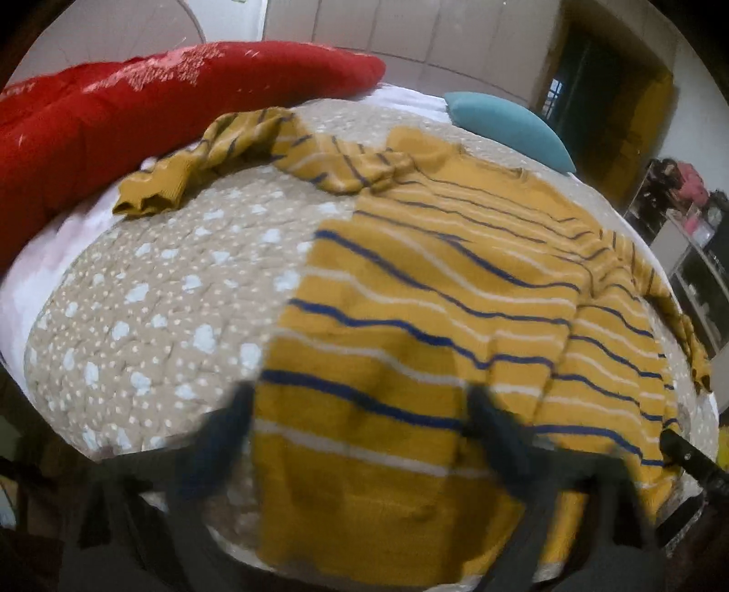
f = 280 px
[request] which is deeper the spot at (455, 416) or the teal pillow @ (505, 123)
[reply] the teal pillow @ (505, 123)
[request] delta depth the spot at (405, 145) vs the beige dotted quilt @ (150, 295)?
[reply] ~168 mm
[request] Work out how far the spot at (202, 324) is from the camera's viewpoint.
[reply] ~108 mm
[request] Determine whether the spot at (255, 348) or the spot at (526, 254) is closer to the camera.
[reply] the spot at (255, 348)
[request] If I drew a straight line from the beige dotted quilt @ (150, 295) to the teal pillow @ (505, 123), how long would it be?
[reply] ~824 mm
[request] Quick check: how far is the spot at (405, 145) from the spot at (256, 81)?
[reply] ~277 mm
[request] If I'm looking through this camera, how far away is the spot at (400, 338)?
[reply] ~115 mm
